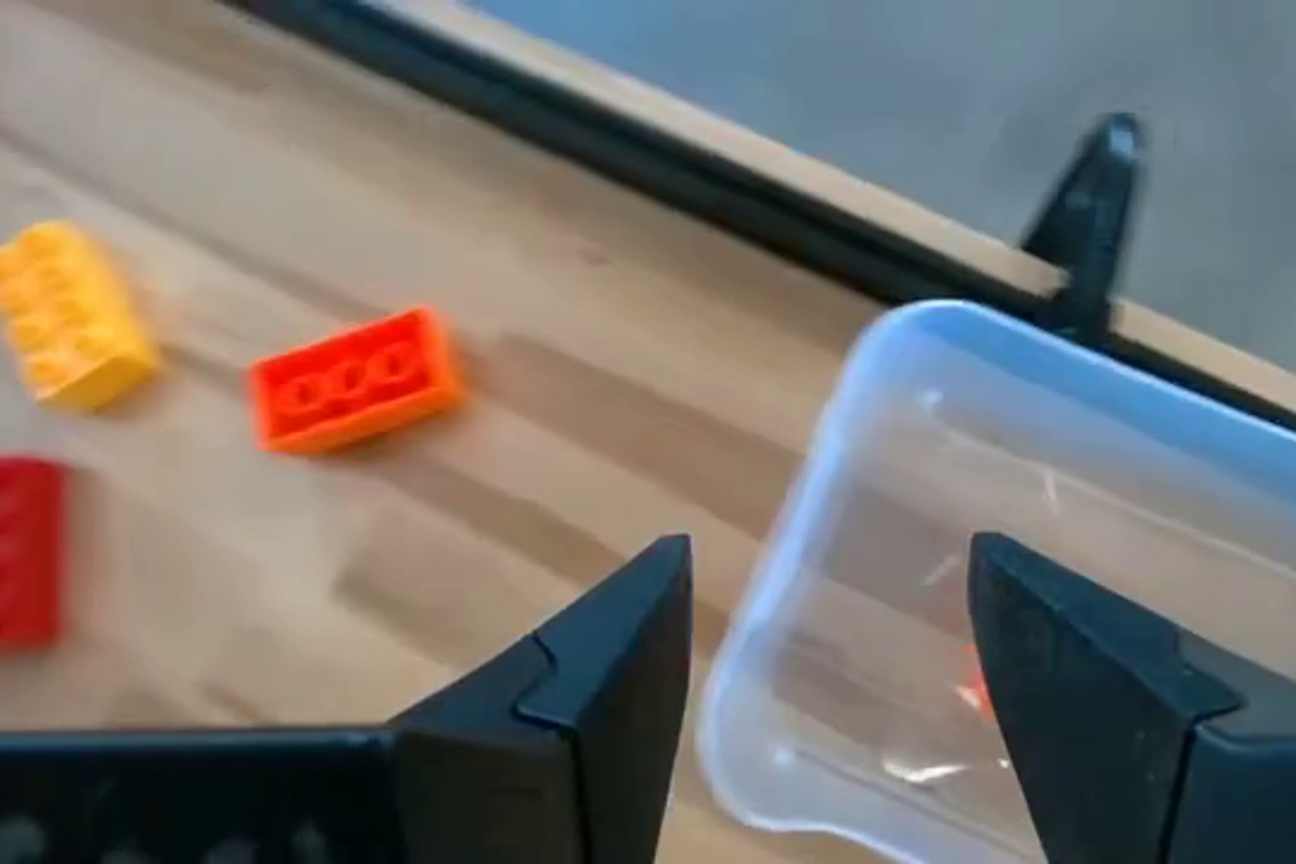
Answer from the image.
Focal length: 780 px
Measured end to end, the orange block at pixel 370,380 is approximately 0.067 m.
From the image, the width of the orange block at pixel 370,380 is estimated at 0.035 m.
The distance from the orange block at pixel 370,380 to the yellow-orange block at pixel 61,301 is 0.119 m.
